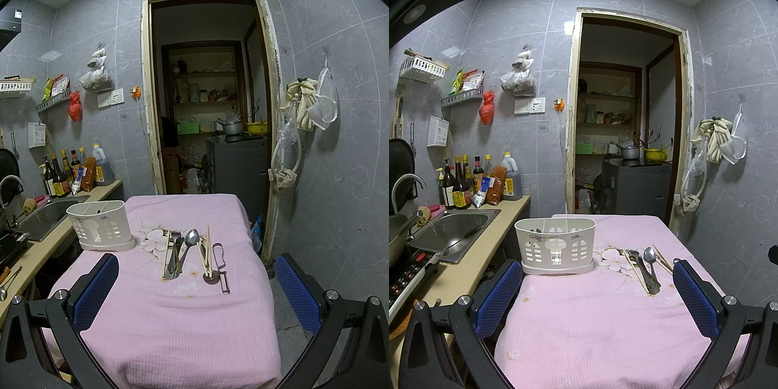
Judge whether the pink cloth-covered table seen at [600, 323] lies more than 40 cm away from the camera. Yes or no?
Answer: no
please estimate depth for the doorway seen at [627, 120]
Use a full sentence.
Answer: The distance from the camera to the doorway seen at [627, 120] is 215.0 cm.
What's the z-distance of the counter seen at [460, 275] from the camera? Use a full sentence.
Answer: The counter seen at [460, 275] is at a depth of 36.1 cm.
